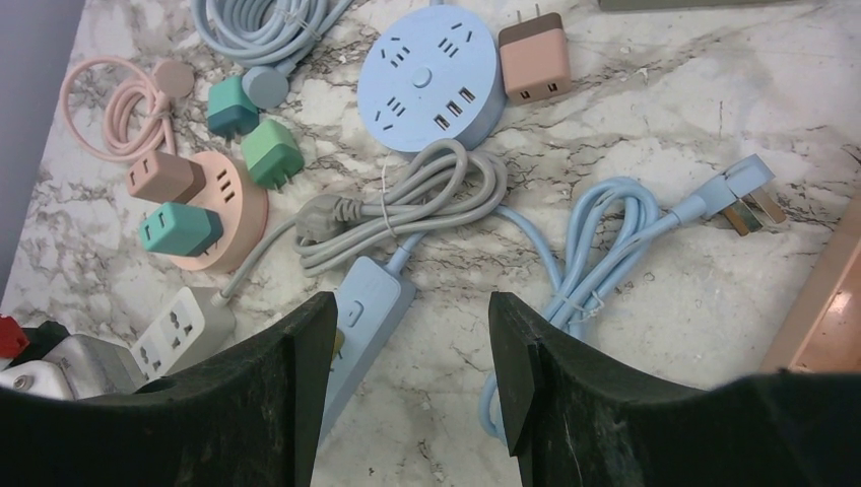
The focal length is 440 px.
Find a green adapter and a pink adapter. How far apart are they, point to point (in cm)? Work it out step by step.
Green adapter: pixel (270, 149), depth ≈ 36.2 cm
Pink adapter: pixel (207, 183), depth ≈ 38.6 cm
Difference across the image ≈ 6.9 cm
Depth difference = 38.6 − 36.2 = 2.4 cm
Distance = √(difference across the image² + depth difference²) = √(6.9² + 2.4²) = 7.3 cm
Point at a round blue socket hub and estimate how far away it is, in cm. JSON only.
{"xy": [432, 91], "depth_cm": 30.2}
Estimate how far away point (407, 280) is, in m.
0.32
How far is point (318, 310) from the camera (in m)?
0.12
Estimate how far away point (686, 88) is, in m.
0.26
